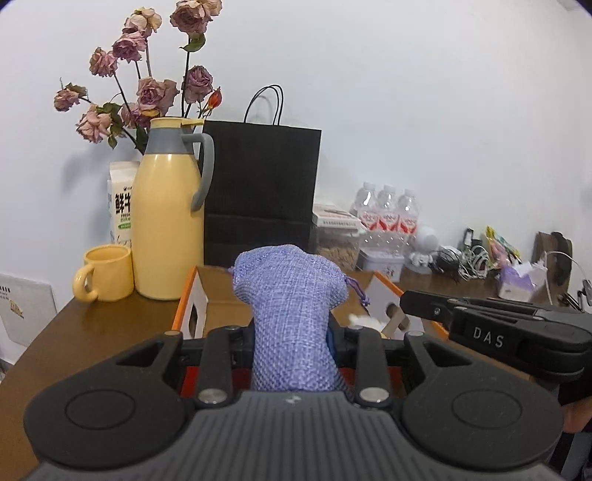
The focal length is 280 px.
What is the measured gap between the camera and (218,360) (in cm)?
7.7

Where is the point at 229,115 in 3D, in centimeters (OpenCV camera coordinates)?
(-15.7, -31.8, 60.1)

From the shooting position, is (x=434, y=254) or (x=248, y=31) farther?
(x=434, y=254)

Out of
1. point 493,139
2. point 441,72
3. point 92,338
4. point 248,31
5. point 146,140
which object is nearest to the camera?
point 92,338

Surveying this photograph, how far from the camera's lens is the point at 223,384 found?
2.56 inches

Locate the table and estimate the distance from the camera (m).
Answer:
[93, 333], 0.314 m

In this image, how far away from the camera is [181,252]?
438 millimetres

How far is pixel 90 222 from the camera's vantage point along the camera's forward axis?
619 millimetres

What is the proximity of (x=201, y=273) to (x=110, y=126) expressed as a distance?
1.152 ft

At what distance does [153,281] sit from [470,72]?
3.430 ft

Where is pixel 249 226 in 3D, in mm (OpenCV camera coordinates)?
(-94, -45, 581)

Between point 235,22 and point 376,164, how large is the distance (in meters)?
0.537

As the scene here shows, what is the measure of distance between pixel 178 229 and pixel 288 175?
0.253 m

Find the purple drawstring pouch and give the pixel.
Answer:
[291, 311]

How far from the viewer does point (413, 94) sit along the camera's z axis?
639mm

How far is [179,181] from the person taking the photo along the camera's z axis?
0.407 metres

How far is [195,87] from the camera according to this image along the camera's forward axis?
413mm

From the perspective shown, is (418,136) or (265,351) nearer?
(265,351)

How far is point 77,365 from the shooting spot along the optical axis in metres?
0.248
